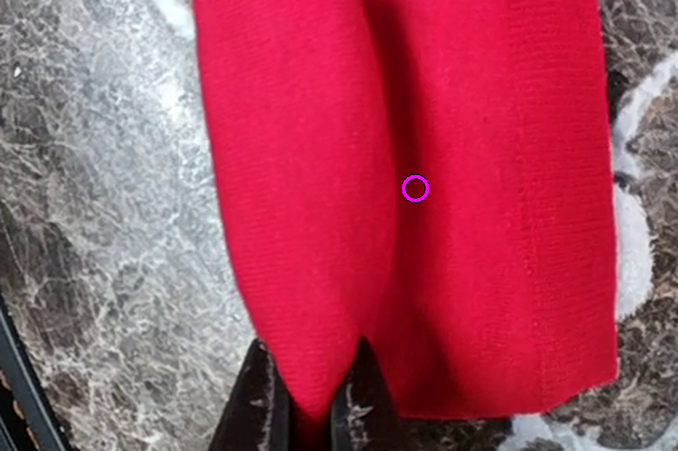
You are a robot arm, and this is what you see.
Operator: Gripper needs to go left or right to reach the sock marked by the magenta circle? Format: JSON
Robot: {"value": "right"}
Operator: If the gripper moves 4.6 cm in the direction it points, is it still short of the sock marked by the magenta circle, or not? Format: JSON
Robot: {"value": false}
